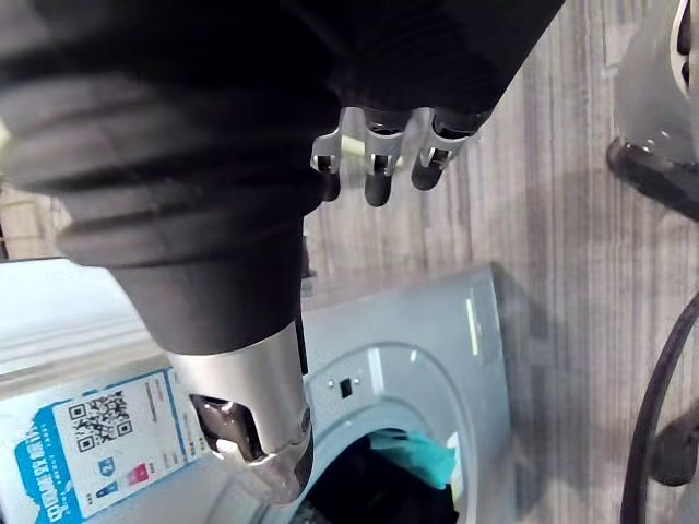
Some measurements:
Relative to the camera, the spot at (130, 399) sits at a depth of 17.7cm.
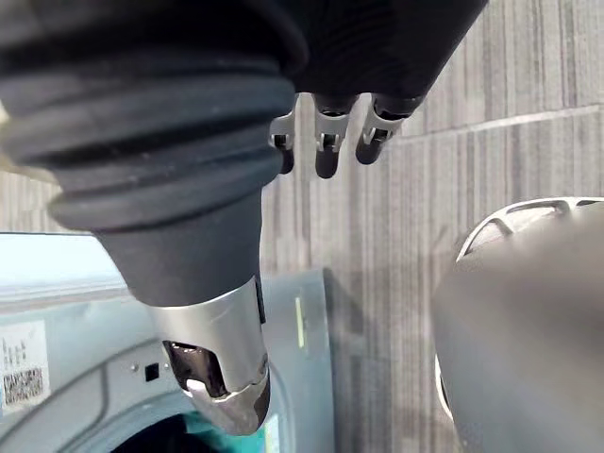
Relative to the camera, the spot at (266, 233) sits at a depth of 73.9cm.
